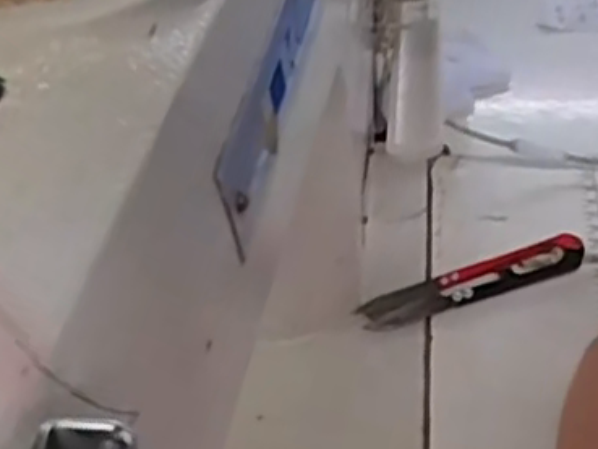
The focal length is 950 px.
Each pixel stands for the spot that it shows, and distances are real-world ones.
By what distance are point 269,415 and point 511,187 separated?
18.5 cm

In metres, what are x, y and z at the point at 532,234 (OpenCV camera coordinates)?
(0.116, 0.005, 0.468)

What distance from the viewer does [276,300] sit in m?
0.406

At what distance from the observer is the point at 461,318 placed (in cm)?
41.4

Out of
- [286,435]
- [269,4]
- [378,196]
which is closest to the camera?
[269,4]

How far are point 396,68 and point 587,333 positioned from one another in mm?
152

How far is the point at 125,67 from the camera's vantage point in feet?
0.550

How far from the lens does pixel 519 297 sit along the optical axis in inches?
16.69

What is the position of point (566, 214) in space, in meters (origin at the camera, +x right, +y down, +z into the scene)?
(0.132, -0.005, 0.464)

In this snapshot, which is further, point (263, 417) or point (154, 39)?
point (263, 417)

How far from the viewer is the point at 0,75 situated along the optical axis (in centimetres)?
16.0

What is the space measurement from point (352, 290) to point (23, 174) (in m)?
0.286

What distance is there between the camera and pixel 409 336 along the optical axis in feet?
1.349

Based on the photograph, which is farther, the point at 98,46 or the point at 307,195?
the point at 307,195

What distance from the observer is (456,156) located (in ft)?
1.621

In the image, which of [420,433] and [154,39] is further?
[420,433]

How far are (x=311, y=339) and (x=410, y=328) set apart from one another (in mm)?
43

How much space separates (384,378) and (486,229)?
114mm

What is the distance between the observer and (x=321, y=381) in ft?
1.294

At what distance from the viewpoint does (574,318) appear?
41.7cm

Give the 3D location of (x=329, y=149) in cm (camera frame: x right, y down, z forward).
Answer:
(1.3, -3.1, 39.3)

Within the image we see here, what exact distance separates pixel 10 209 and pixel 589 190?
39.0 cm

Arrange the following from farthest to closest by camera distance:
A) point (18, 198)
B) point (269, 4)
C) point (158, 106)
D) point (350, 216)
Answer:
1. point (350, 216)
2. point (269, 4)
3. point (158, 106)
4. point (18, 198)
